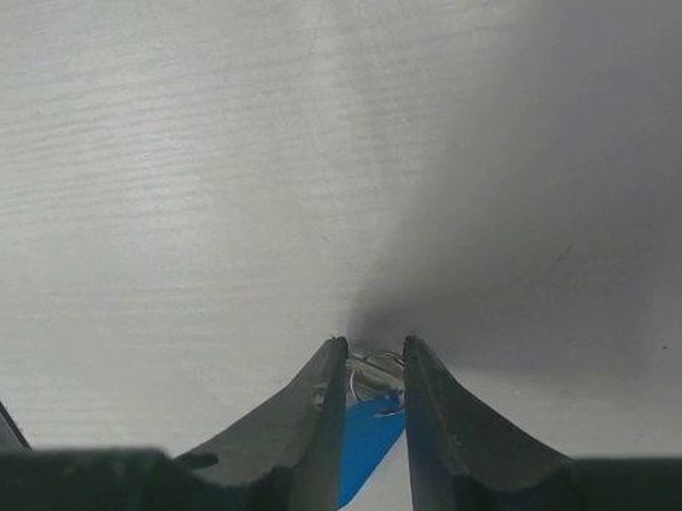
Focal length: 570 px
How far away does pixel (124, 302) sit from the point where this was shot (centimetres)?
It's 17.7 centimeters away.
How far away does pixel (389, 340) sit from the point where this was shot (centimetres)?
It's 15.1 centimeters away.
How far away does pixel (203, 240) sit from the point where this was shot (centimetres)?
It's 15.6 centimeters away.
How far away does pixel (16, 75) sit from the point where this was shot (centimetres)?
It's 15.1 centimeters away.
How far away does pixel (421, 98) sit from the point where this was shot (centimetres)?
It's 11.9 centimeters away.
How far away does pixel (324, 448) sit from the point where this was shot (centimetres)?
It's 11.2 centimeters away.
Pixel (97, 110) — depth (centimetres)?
Around 14.8 centimeters.
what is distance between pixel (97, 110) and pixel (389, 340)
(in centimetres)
I'd say 9.4 centimeters.
